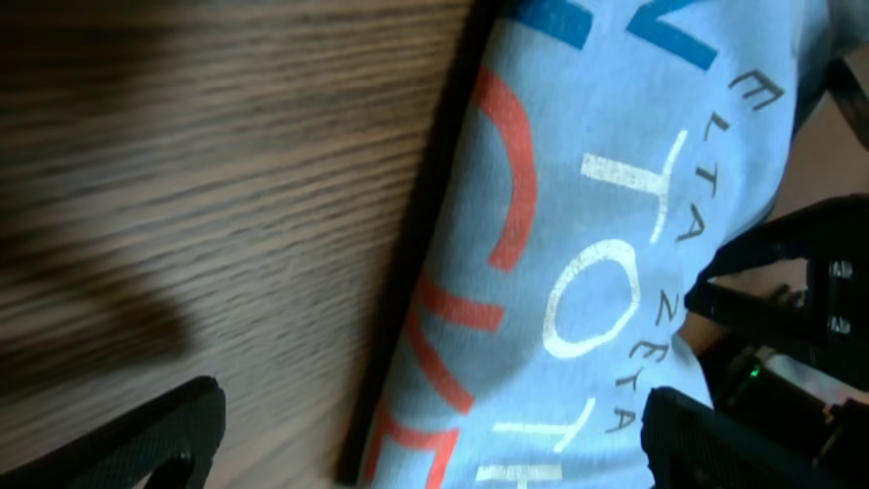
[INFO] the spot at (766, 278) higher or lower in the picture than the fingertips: Higher.
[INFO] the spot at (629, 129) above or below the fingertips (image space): Above.
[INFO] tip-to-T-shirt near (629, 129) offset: 5 cm right, 5 cm up, 4 cm forward.
